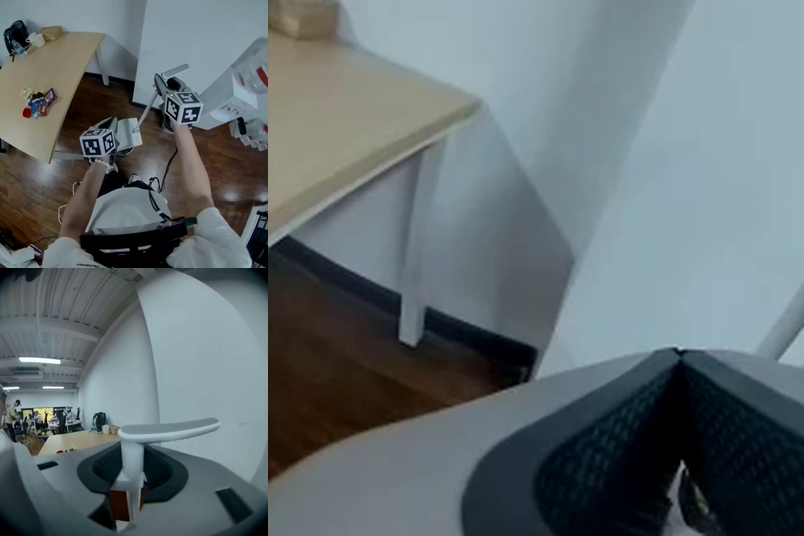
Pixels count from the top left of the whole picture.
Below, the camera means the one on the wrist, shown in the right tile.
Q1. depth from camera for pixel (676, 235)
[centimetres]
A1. 59.9 cm

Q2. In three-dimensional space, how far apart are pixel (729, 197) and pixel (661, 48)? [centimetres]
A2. 35.0 cm

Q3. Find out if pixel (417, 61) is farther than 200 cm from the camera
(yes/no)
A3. no

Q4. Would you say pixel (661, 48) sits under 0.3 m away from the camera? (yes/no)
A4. no

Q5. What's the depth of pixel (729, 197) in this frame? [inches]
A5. 21.1 in

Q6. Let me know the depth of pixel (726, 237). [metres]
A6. 0.578 m

